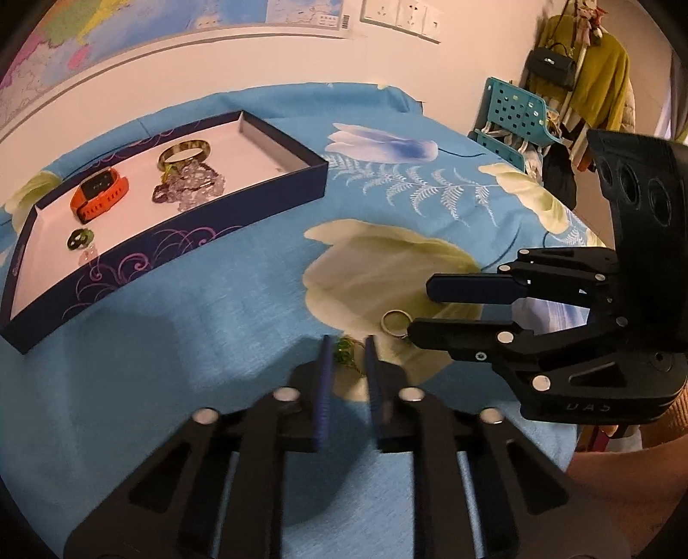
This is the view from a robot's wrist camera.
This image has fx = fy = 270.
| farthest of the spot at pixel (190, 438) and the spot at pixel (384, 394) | the spot at pixel (384, 394) |
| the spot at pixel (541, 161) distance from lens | 76.1 cm |
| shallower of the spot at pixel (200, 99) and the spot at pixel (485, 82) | the spot at pixel (200, 99) |
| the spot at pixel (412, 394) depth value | 7.7 cm |
